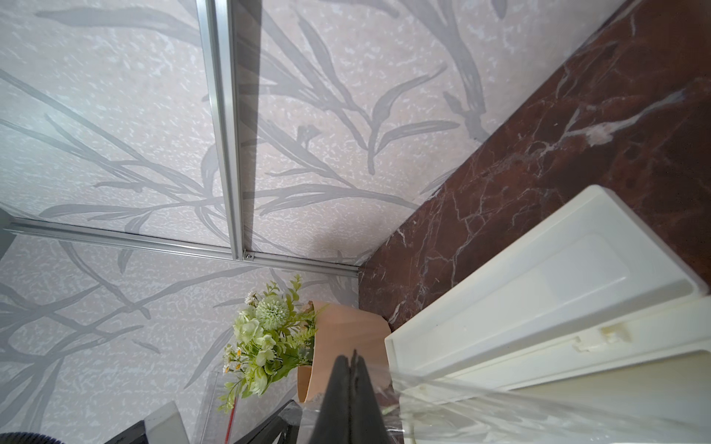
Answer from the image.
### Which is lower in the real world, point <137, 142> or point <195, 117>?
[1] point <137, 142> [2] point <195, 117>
2

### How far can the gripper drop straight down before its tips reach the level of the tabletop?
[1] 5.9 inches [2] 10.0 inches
2

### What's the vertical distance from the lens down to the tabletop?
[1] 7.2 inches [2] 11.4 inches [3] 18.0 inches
2

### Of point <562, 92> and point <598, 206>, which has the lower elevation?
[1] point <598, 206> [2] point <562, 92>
2

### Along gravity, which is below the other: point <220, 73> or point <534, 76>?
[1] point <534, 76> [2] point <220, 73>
1

